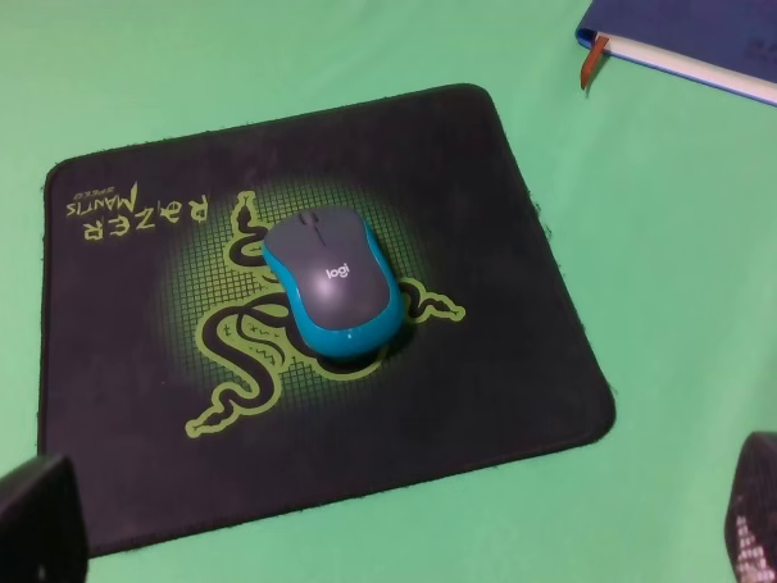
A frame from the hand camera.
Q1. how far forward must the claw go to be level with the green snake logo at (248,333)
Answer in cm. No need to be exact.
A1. 25 cm

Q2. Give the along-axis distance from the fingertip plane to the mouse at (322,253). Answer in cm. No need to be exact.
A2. 25 cm

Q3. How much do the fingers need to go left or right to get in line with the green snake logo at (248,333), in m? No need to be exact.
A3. left: 0.07 m

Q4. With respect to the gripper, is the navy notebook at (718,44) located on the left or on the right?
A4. right

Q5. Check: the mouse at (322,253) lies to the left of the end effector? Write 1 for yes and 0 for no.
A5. 1

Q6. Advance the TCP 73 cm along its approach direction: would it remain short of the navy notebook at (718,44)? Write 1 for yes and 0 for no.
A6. 0

